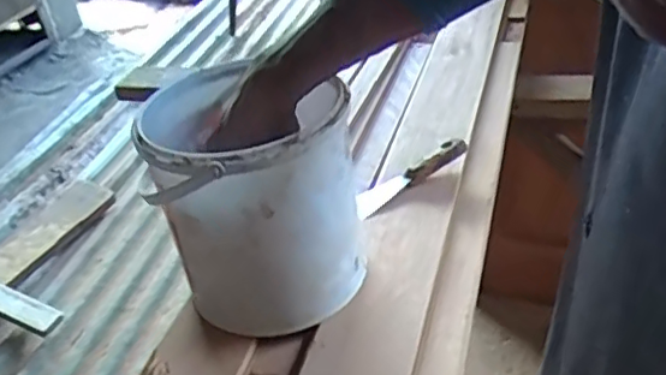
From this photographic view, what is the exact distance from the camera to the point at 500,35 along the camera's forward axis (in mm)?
1132

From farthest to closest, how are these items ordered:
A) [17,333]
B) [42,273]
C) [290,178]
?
1. [42,273]
2. [17,333]
3. [290,178]

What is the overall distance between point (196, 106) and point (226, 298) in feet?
0.597

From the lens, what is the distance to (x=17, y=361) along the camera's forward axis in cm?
156.5

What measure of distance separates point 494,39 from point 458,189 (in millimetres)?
442

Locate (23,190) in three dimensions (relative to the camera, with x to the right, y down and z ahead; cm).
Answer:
(-98.3, 1.0, 218.2)

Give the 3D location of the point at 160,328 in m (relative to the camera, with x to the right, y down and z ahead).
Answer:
(-0.420, 0.344, 1.673)

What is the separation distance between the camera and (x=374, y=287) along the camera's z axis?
2.134 ft

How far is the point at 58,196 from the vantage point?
2.159m

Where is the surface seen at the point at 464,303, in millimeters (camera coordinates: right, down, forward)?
(121, 106, 629)

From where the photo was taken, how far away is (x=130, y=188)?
228.0 centimetres

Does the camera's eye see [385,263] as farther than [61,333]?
No

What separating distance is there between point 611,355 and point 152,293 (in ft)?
5.256

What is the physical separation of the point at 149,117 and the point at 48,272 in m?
1.412

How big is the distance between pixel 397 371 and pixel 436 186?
10.02 inches

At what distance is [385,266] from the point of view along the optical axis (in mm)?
675

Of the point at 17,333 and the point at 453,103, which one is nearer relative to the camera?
the point at 453,103

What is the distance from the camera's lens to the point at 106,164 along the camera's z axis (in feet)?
7.894

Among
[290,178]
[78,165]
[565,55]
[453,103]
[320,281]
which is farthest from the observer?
[78,165]

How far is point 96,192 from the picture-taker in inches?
86.41

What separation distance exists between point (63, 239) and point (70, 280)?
0.169m

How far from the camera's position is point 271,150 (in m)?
0.516

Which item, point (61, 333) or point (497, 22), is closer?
point (497, 22)
